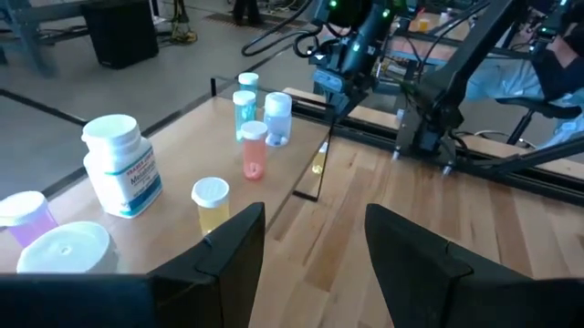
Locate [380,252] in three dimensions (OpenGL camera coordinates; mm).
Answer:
(27, -27, -93)

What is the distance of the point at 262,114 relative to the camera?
0.444 metres

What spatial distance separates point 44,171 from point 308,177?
6.207ft

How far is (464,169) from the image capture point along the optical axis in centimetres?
61.4

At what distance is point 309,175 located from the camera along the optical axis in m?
0.572

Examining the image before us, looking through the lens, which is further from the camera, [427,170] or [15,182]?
[15,182]

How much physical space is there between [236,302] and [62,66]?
3600 millimetres

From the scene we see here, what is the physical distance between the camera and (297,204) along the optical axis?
0.509 m

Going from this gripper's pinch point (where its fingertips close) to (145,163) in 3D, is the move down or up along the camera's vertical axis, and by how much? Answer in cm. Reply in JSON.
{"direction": "up", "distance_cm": 2.2}

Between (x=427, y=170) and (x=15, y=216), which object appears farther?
(x=427, y=170)

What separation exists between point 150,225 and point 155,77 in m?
2.867

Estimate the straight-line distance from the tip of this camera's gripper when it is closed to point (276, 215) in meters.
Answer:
0.188

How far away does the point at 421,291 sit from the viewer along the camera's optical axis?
7.1 cm

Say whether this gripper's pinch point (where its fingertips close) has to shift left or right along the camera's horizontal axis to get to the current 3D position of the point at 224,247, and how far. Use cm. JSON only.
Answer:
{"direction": "left", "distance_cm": 2.7}

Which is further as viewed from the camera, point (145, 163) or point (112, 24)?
point (112, 24)

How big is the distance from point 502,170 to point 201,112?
0.583m

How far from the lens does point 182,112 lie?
2.289 meters

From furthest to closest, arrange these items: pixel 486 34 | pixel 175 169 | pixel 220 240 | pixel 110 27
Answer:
pixel 110 27, pixel 486 34, pixel 175 169, pixel 220 240

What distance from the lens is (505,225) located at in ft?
1.660

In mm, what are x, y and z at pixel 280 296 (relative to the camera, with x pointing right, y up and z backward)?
(-17, -166, -376)

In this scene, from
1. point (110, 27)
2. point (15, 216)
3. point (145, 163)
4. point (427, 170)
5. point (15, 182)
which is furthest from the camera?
point (110, 27)

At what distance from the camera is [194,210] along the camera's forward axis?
285 mm

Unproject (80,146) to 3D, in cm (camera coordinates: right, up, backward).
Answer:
(-140.7, 13.5, -193.1)

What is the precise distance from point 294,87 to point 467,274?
9.569 ft

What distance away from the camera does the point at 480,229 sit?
0.495 meters

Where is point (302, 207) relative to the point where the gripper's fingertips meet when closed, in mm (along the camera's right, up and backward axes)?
(4, -50, -395)

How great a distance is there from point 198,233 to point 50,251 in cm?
12.5
